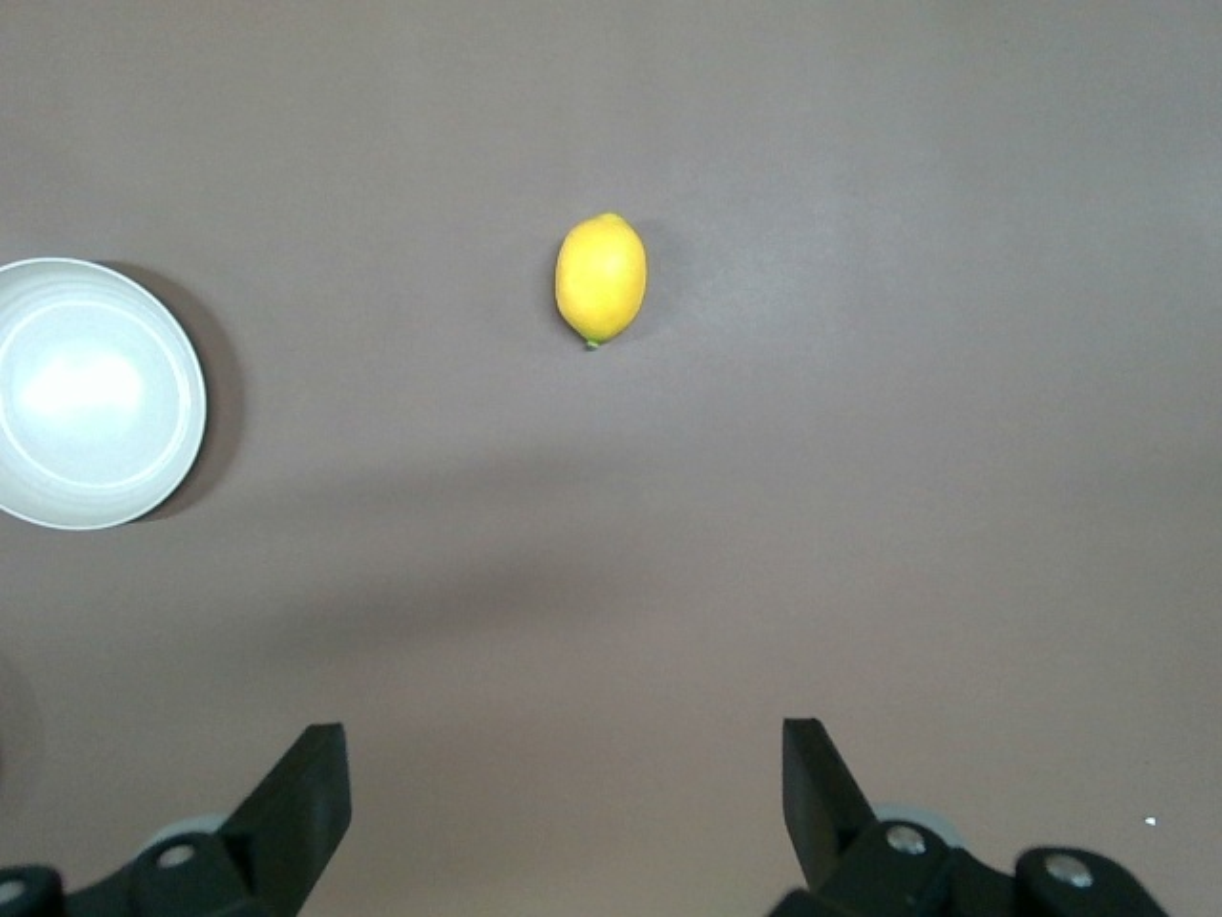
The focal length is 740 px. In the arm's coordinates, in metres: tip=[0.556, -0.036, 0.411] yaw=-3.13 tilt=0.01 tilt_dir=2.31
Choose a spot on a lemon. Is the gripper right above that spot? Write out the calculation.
Lemon: pixel (598, 279)
Going straight down, the gripper lands at: (594, 474)
Offset right in the picture ≈ 0.005 m
Offset up in the picture ≈ 0.141 m
Picture right, in the arm's axes = (cos(yaw), sin(yaw)) = (cos(-3.13), sin(-3.13)) = (-1.000, -0.012)
Picture up, in the arm's axes = (-sin(yaw), cos(yaw)) = (0.012, -1.000)
Move = offset right × picture right + offset up × picture up = 0.005 × (-1.000, -0.012) + 0.141 × (0.012, -1.000) = (-0.003, -0.141) m
New position = tip + move = (0.556, -0.036) + (-0.003, -0.141) = (0.553, -0.177) m
Distance to move = √((-0.003)² + (-0.141)²) = 0.141 m
Lined up (within 0.02 m)? 0.141 ≥ 0.02, so no
